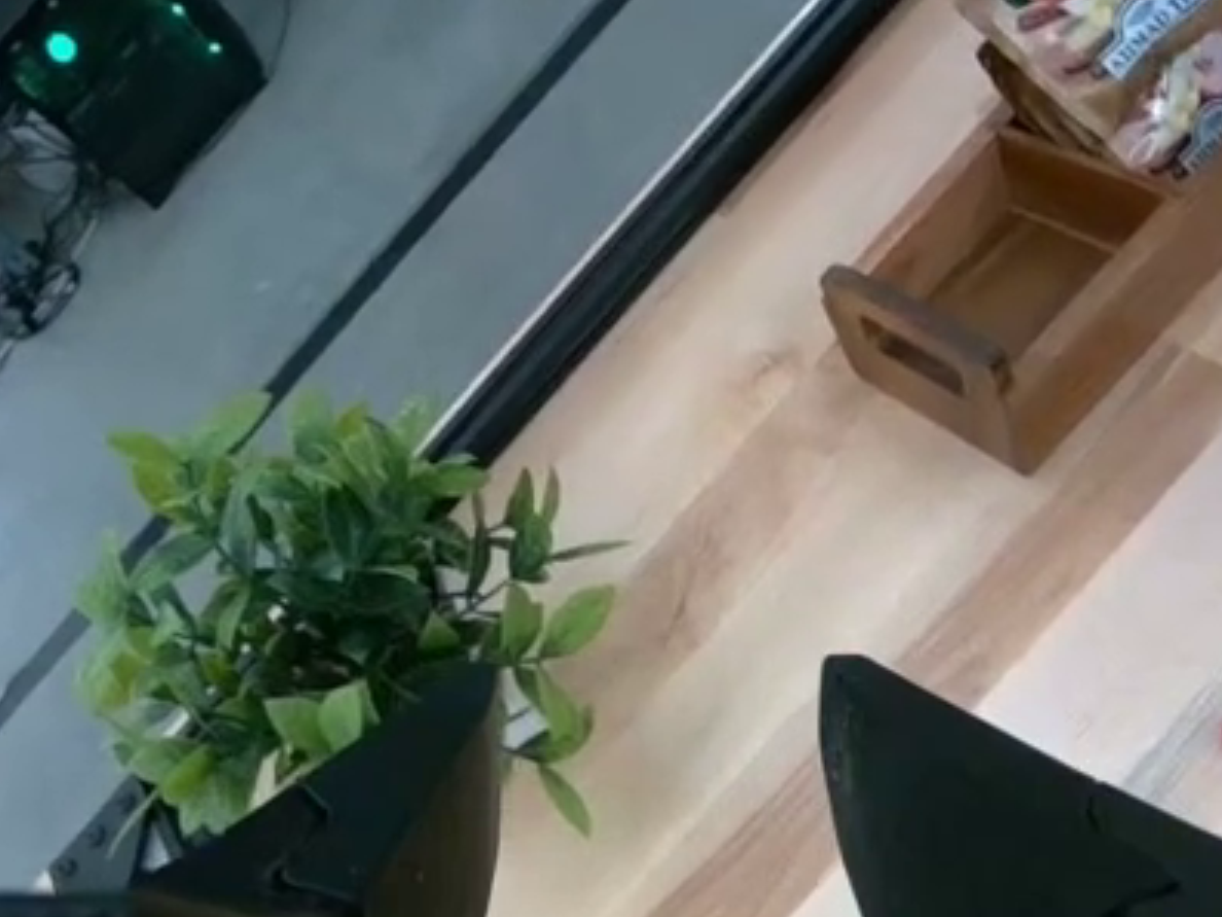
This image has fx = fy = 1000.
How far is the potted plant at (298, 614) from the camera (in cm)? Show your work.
Real size ~ 15.3 cm
Endpoints: (88, 616), (606, 612)
Size in pixels = sqrt((606 - 88)**2 + (616 - 612)**2) = 518 px
Depth = focal length * real size / size in pixels = 1000 * 15.3 / 518 = 29.5 cm
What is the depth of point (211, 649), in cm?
30.0
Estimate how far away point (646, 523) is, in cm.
39.9
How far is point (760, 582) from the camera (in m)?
0.36
